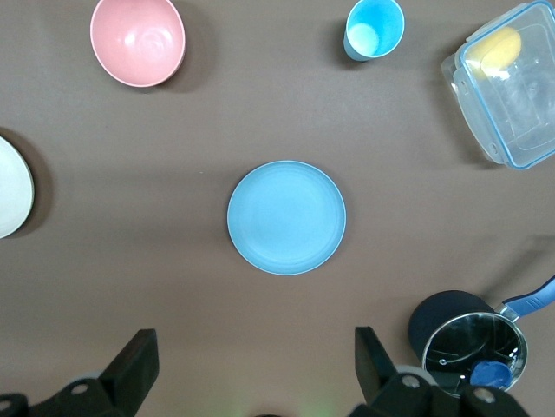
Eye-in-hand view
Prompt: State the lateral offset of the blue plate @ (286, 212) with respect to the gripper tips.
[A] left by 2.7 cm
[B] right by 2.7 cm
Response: [B]

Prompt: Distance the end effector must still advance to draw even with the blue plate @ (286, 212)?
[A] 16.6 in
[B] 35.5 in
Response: [A]

